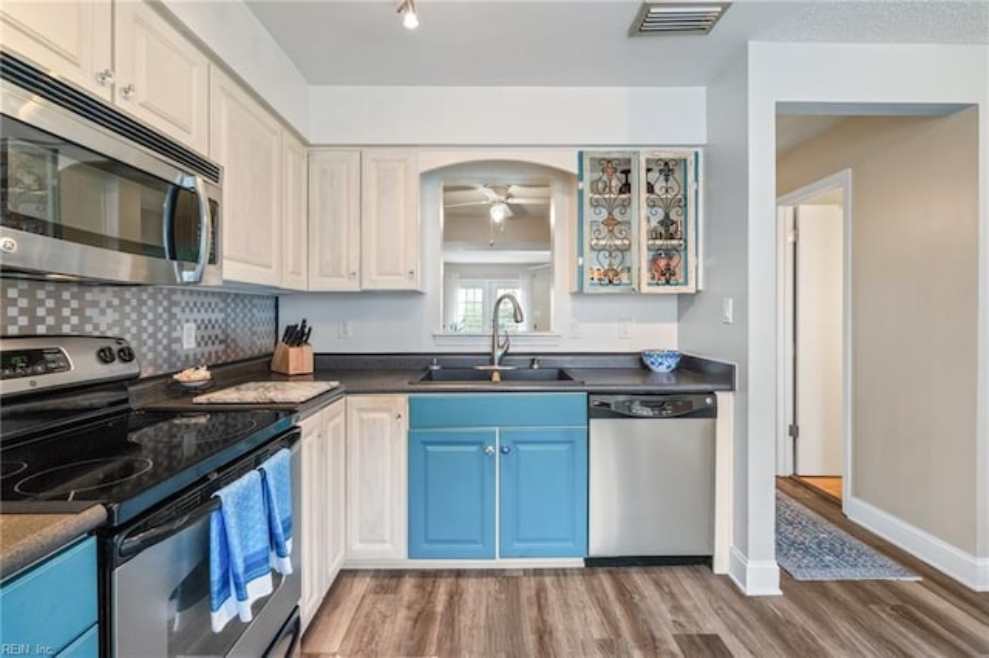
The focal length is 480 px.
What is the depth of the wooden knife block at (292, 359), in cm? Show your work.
Opposite edges: (271, 359), (314, 359)
Real size ≈ 23.2 cm
Apparent size = 314 - 271 = 43 px
Distance = focal length * real size / apparent size = 480 * 23.2 / 43 = 259.0 cm
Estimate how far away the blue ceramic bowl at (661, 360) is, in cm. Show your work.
Opposite edges: (641, 358), (681, 358)
Real size ≈ 23.1 cm
Apparent size = 681 - 641 = 40 px
Distance = focal length * real size / apparent size = 480 * 23.1 / 40 = 277.2 cm
